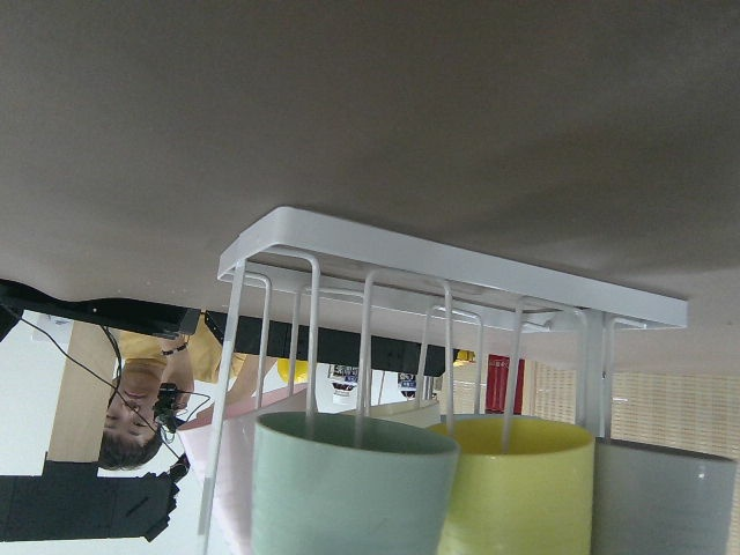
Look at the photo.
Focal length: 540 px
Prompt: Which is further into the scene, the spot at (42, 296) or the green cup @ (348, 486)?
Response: The spot at (42, 296).

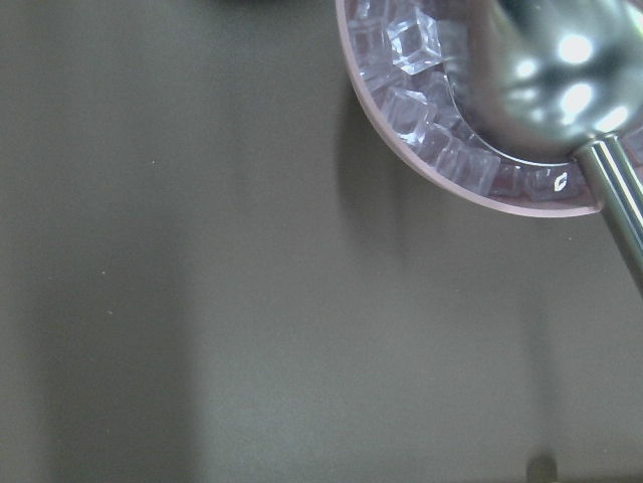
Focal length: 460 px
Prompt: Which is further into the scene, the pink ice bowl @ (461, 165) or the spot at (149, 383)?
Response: The spot at (149, 383).

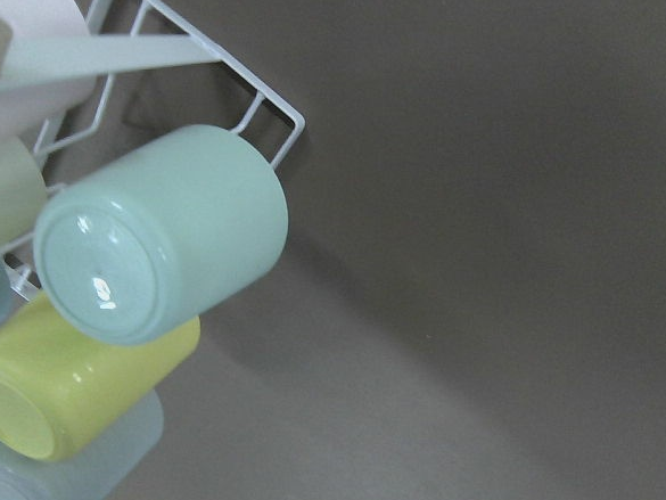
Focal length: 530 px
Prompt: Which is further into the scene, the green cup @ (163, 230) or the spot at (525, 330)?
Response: The spot at (525, 330).

